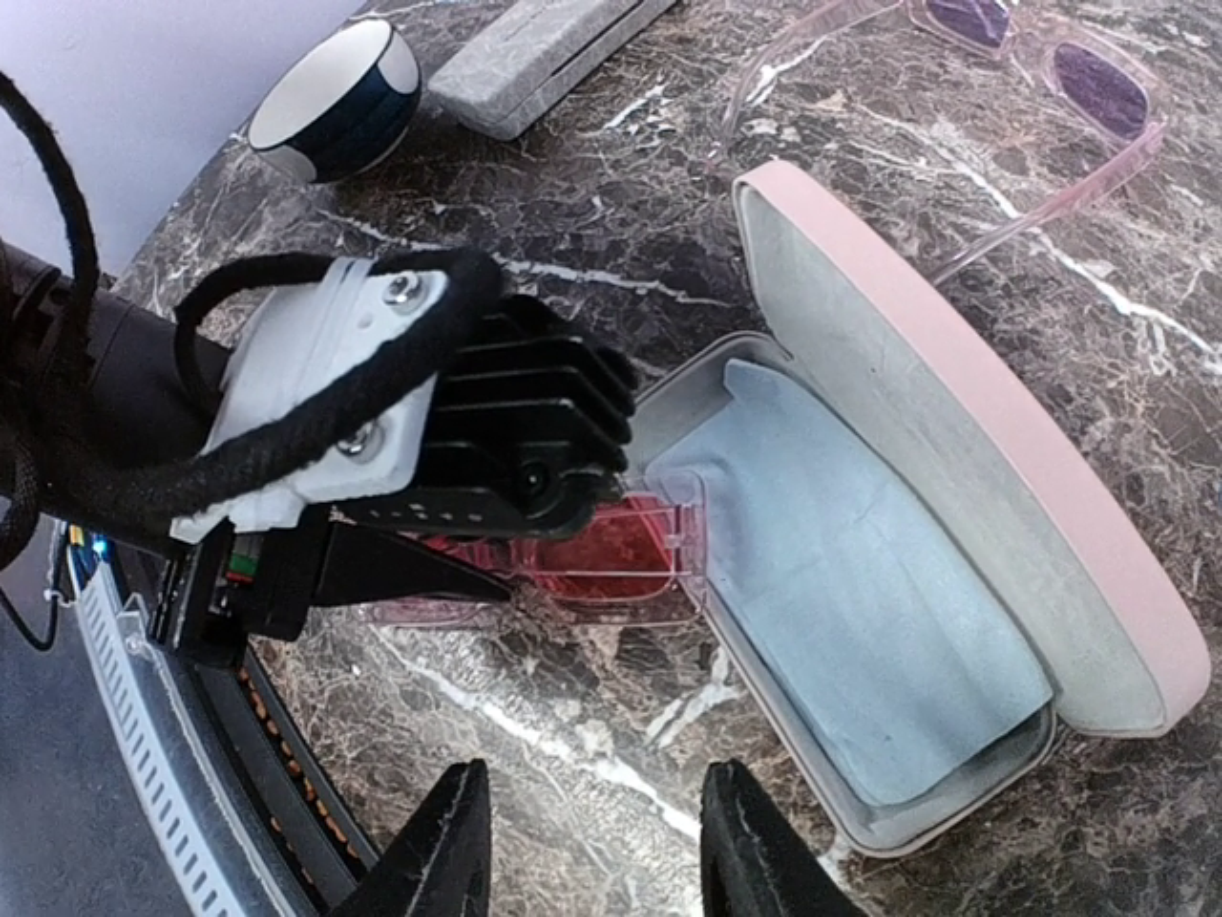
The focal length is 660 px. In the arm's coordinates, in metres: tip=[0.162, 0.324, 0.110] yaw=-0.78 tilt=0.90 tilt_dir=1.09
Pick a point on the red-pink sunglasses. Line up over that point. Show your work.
Red-pink sunglasses: at (621, 556)
Going straight down, the gripper lands at: (714, 757)
Offset right in the picture: about -0.028 m
Offset up in the picture: about 0.065 m
Picture right, in the arm's axes = (cos(yaw), sin(yaw)) = (cos(-0.78), sin(-0.78)) = (0.711, -0.703)
Picture up, in the arm's axes = (-sin(yaw), cos(yaw)) = (0.703, 0.711)
Move = offset right * picture right + offset up * picture up = -0.028 * (0.711, -0.703) + 0.065 * (0.703, 0.711) = (0.026, 0.066) m
Target = tip + move = (0.162, 0.324) + (0.026, 0.066) = (0.188, 0.390) m
Distance to move = sqrt(0.026^2 + 0.066^2) = 0.071 m
Lined up before the move (within 0.02 m)? 0.071 >= 0.02, so no
